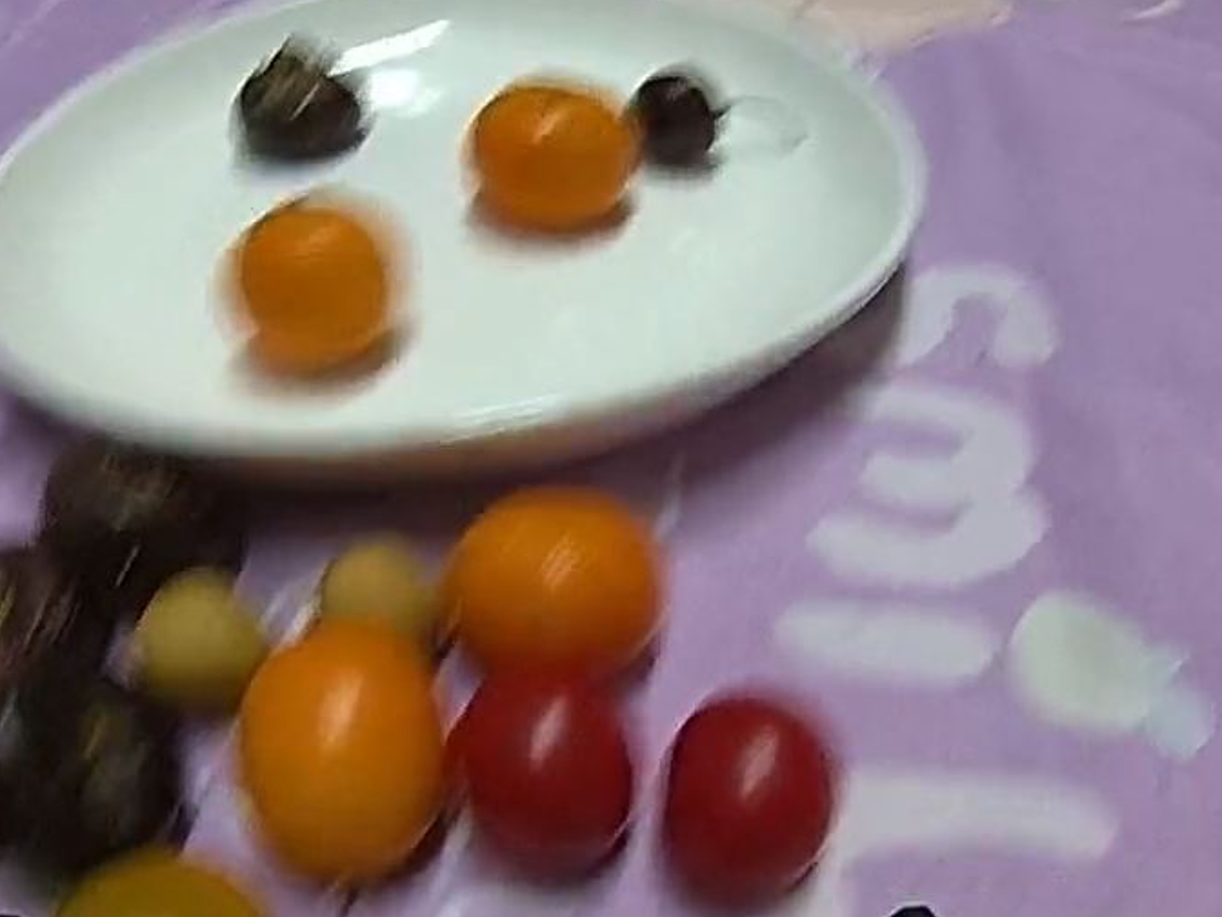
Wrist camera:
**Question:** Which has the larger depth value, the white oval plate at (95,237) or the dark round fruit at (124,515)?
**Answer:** The white oval plate.

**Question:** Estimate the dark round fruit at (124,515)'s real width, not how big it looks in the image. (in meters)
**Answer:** About 0.035 m.

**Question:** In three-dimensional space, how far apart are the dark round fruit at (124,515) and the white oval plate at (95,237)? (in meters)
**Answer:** About 0.142 m.

